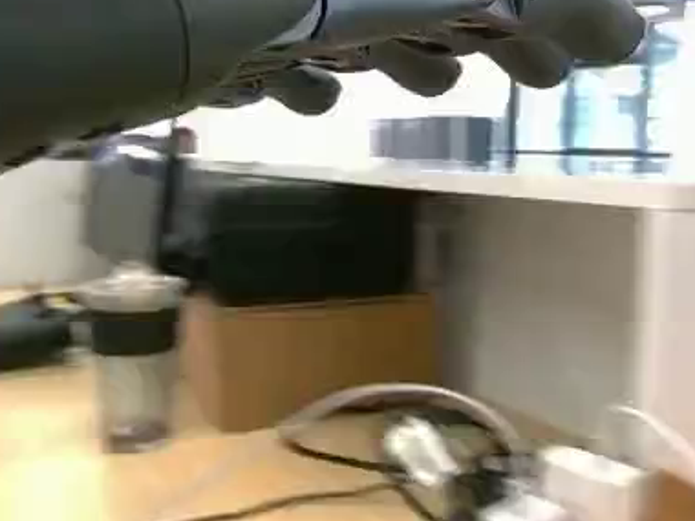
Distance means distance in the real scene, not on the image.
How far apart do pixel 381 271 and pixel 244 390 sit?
6.77 inches

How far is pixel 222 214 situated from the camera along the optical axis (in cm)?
72.2

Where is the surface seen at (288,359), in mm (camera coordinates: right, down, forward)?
(-54, 93, 752)

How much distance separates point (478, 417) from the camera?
2.442ft

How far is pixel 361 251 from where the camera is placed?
76.4 cm

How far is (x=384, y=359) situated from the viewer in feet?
2.578

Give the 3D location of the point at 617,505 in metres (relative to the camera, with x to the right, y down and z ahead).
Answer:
(0.137, 0.125, 0.383)

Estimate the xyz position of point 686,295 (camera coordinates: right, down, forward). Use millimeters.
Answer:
(177, 18, 392)

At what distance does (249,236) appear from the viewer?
0.730 metres

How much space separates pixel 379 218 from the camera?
765 mm

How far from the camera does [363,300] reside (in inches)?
30.48

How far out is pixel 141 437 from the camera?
2.302 ft

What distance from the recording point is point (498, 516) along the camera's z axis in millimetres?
391
